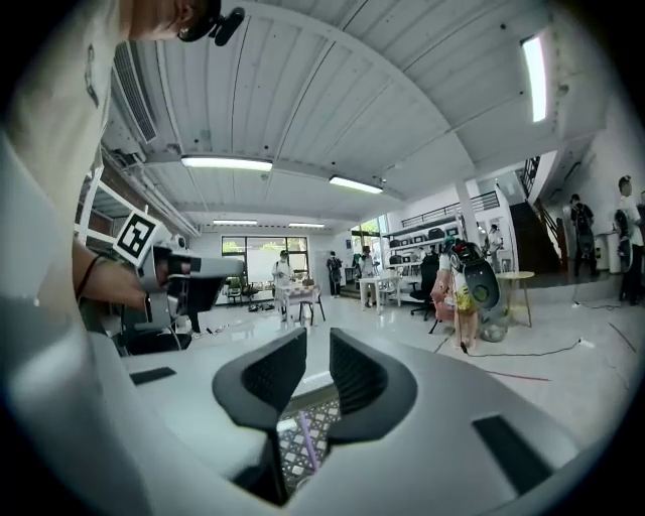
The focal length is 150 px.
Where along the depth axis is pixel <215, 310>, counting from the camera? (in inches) ~156.1 inches
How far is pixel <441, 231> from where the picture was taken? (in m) ~2.765 metres
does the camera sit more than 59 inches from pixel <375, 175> yes
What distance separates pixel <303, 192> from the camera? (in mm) ~3417 millimetres
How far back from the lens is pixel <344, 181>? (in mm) ~2458 millimetres
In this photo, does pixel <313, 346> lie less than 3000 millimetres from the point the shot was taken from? yes
